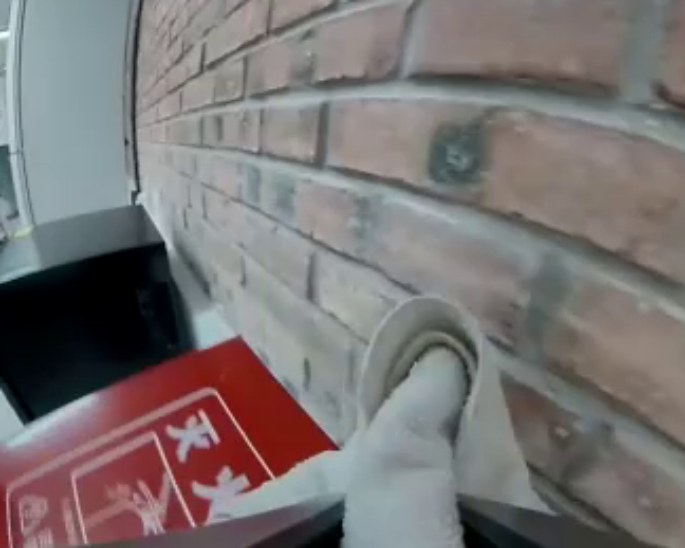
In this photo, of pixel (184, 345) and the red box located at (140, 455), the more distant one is pixel (184, 345).
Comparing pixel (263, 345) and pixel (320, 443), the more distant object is pixel (263, 345).
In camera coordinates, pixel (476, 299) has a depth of 16 centimeters.
